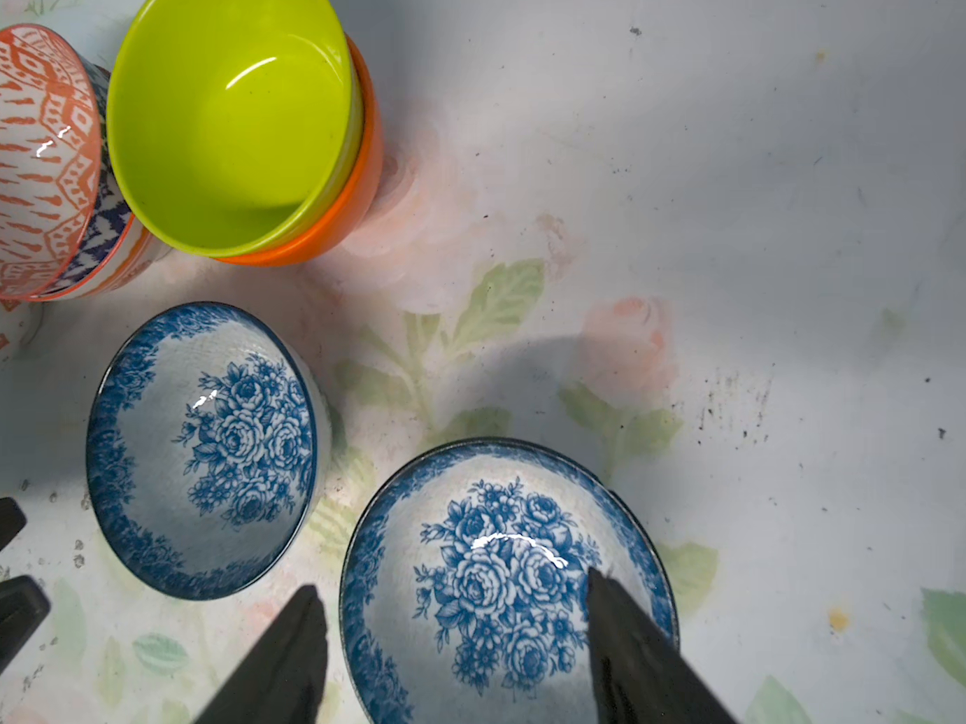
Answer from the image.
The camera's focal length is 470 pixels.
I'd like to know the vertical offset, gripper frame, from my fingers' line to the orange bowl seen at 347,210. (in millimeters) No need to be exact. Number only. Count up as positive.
41

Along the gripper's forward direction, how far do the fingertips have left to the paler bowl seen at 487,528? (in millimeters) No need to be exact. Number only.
92

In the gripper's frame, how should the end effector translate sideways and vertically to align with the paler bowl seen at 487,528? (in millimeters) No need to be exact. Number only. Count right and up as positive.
19, -83

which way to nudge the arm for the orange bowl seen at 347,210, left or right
left

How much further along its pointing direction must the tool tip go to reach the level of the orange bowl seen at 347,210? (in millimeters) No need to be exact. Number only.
138

